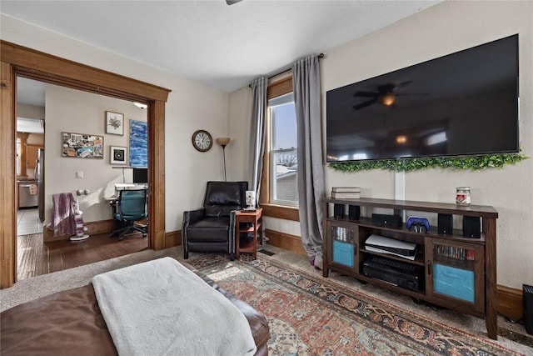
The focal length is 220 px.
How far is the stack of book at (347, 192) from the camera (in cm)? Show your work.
Edge pixels: (331, 193), (360, 193)
Actual size ≈ 31.7 cm
Apparent size = 360 - 331 = 29 px
Distance = focal length * actual size / apparent size = 220 * 31.7 / 29 = 240.5 cm
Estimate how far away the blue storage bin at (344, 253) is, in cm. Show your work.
Edge pixels: (333, 241), (353, 266)
Actual size ≈ 33.1 cm
Apparent size = sqrt((353 - 333)^2 + (266 - 241)^2) = 32 px
Distance = focal length * actual size / apparent size = 220 * 33.1 / 32 = 227.6 cm
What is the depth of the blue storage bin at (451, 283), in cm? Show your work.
Edge pixels: (432, 278), (474, 287)
Actual size ≈ 31.7 cm
Apparent size = sqrt((474 - 432)^2 + (287 - 278)^2) = 43 px
Distance = focal length * actual size / apparent size = 220 * 31.7 / 43 = 162.2 cm
